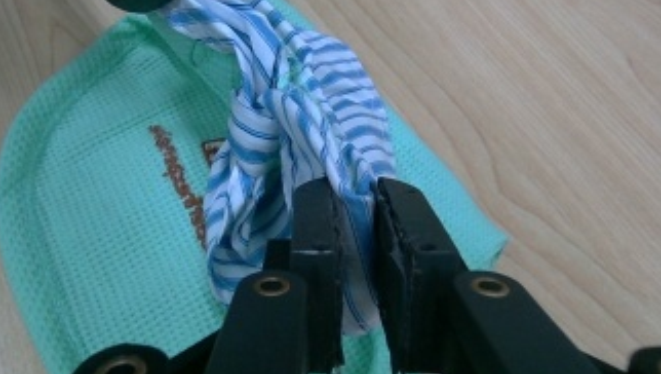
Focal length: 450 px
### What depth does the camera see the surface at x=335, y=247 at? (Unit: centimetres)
7.5 centimetres

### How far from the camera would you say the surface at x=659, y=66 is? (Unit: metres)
0.227 metres

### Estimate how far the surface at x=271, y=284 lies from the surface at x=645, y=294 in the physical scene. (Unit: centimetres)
16.7 centimetres

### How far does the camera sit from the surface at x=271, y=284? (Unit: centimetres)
7.1 centimetres

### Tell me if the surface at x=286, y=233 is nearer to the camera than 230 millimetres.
Yep

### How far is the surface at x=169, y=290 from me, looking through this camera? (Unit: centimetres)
15.3 centimetres

